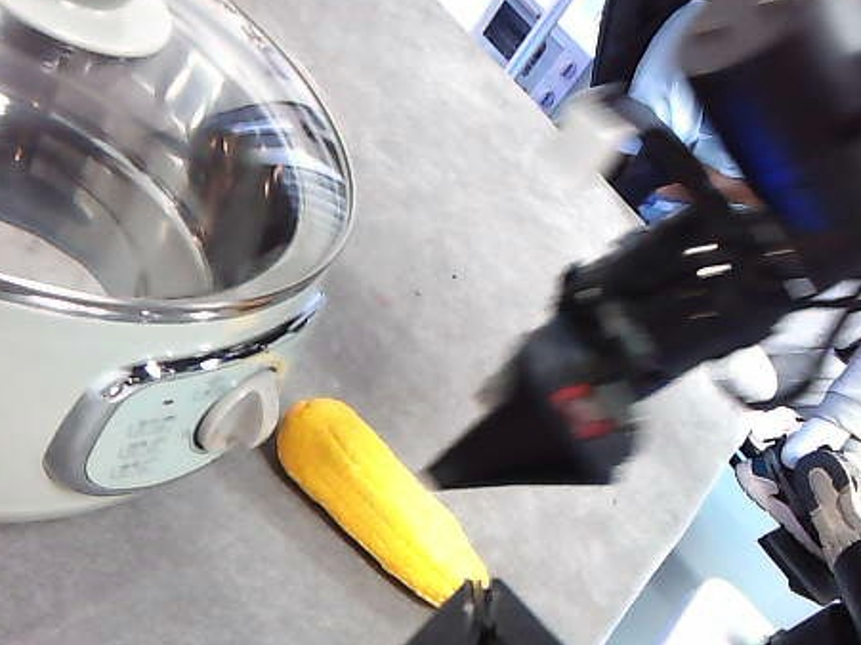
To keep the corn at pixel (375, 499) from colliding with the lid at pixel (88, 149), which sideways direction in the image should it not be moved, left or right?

left

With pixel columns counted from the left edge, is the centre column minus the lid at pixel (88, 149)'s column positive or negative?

positive

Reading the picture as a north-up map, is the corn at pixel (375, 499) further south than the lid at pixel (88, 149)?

yes

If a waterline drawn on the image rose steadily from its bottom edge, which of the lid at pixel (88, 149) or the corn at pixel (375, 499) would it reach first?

the corn

